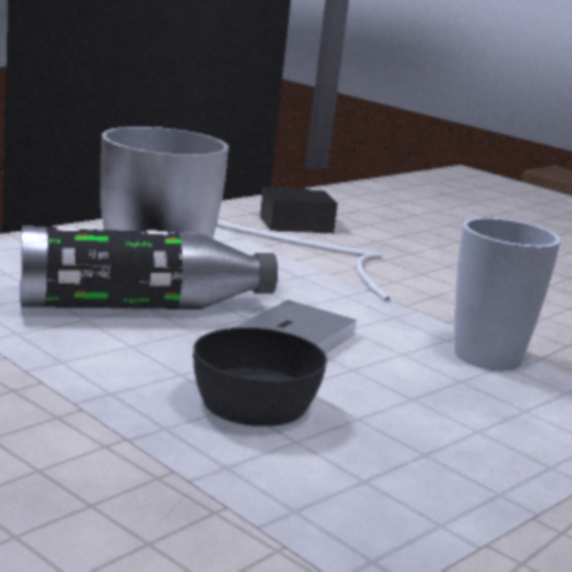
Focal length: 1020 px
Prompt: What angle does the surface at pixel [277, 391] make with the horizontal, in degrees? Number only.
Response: 83

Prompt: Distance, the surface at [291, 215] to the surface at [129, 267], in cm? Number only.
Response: 29

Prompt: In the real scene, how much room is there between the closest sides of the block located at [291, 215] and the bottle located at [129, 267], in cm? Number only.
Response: 19

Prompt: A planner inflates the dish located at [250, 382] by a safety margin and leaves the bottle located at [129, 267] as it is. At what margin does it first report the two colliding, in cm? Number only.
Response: 9

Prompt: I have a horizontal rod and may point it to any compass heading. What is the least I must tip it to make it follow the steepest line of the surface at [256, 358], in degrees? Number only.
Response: 73

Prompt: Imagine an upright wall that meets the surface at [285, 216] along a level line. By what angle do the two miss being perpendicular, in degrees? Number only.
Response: 90

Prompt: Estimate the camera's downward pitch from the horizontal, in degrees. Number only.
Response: 19

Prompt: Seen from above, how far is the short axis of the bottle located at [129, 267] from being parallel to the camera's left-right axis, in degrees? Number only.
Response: 73

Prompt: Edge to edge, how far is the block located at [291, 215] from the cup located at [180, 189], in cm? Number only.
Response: 13

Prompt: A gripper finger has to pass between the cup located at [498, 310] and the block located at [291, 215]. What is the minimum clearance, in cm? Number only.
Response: 26

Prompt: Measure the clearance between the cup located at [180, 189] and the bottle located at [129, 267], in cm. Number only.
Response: 1

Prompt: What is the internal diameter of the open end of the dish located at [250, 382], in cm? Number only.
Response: 7

